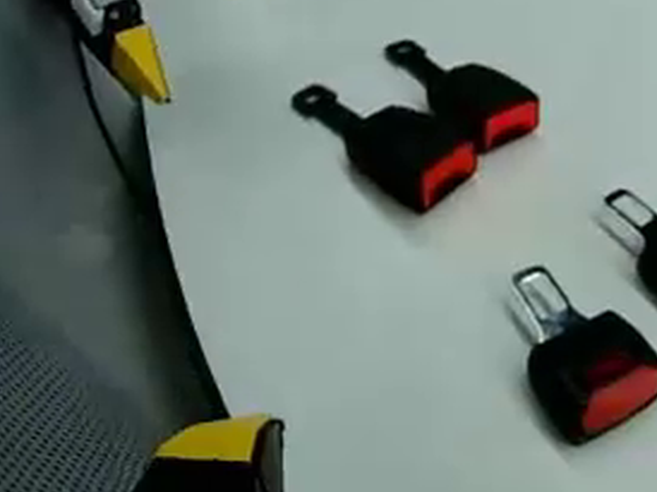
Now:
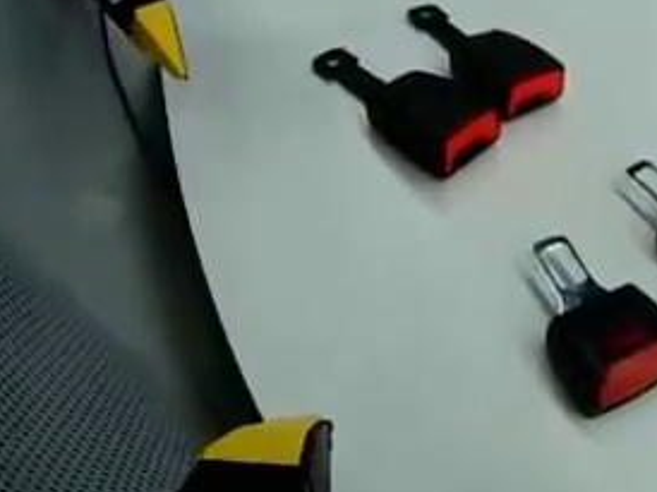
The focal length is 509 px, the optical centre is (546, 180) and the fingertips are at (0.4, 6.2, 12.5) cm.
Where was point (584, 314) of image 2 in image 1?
[565, 342]
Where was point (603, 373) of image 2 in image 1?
[584, 401]
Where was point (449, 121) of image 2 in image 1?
[426, 155]
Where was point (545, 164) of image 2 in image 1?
[523, 195]
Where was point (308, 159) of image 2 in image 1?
[288, 194]
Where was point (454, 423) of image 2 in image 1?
[438, 453]
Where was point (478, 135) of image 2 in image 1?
[455, 168]
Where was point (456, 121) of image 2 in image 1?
[433, 154]
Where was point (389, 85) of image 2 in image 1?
[366, 120]
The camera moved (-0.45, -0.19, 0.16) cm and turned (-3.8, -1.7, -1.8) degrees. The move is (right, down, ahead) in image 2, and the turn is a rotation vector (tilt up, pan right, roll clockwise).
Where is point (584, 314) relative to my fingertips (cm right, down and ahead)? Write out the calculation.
In image 1: (565, 342)
Lens distortion: small
Corrected for the turn = (565, 342) rotated by (3.8, 1.7, 1.8) degrees = (575, 306)
Shift in x = 575 - 584 = -9 px, too small to triangulate
Estimated depth ~ 22.2 cm
Right of the camera ~ 1.7 cm
Down from the camera ~ 6.0 cm
Offset = (right, down, depth) - fingertips = (1.7, 6.0, 22.2) - (0.4, 6.2, 12.5) = (1.3, -0.2, 9.7) cm
Between the fingers? no
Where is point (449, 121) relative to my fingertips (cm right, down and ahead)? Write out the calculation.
In image 1: (426, 155)
Lens distortion: small
Corrected for the turn = (426, 155) rotated by (3.8, 1.7, 1.8) degrees = (443, 118)
Shift in x = 443 - 449 = -6 px, too small to triangulate
Estimated depth ~ 28.1 cm
Right of the camera ~ -5.5 cm
Down from the camera ~ -3.3 cm
Offset = (right, down, depth) - fingertips = (-5.5, -3.3, 28.1) - (0.4, 6.2, 12.5) = (-5.9, -9.5, 15.6) cm
Between the fingers? no
